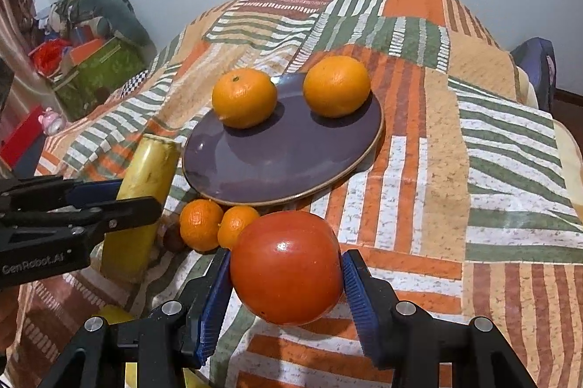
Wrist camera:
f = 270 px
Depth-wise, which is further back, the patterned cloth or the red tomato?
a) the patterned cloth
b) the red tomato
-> a
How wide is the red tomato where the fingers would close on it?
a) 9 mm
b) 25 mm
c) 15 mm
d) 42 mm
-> d
